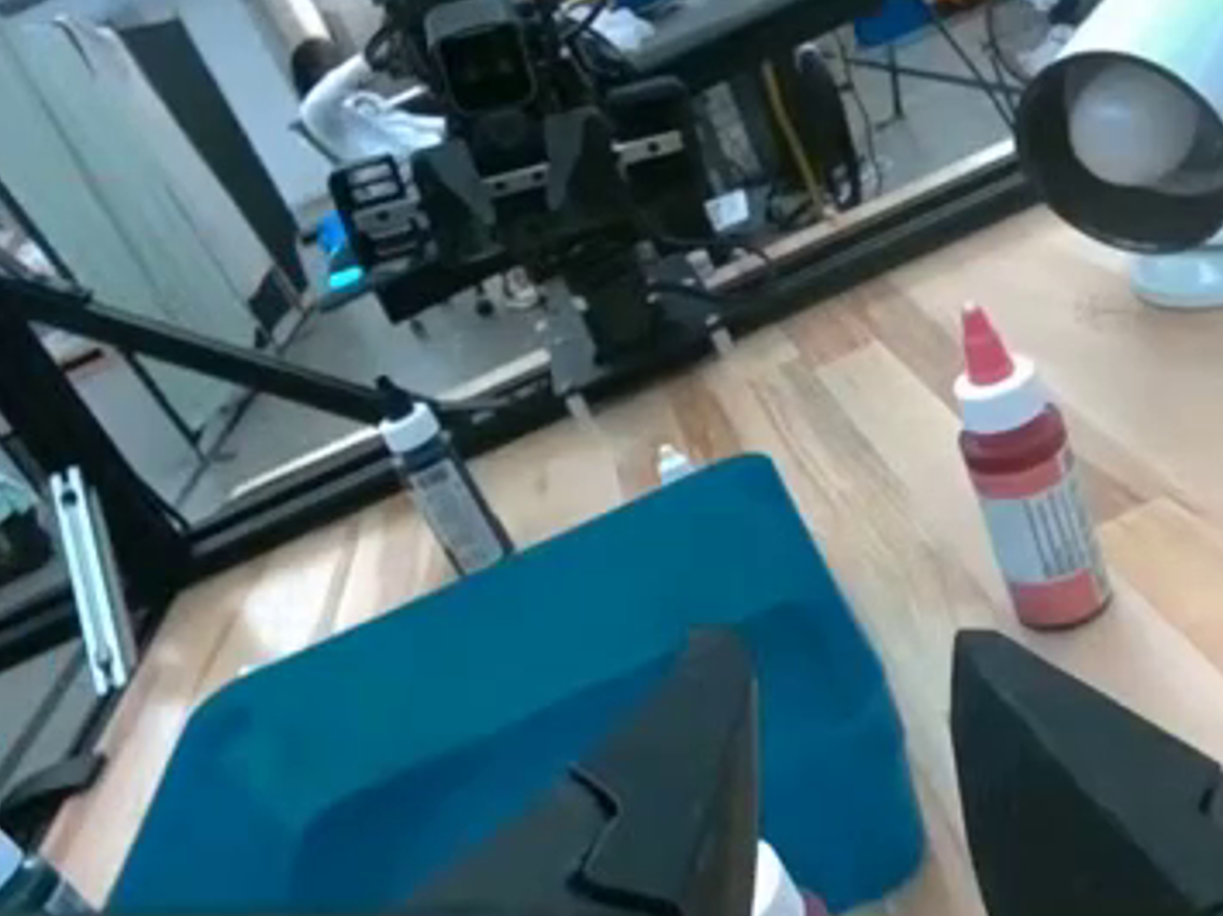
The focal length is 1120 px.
right or left: where does the blue bin near <356, 762> have to go to get to the red-tipped bottle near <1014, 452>? Answer: Right
In the picture, would the blue bin near <356, 762> be moved right or left to get to the big white cylinder? Answer: Right
Does the red-tipped bottle have a width smaller than 0.01 meters? Answer: No
Which way does the blue bin near <356, 762> have to go in the picture to reach the red-tipped bottle? Up or down? Answer: Up
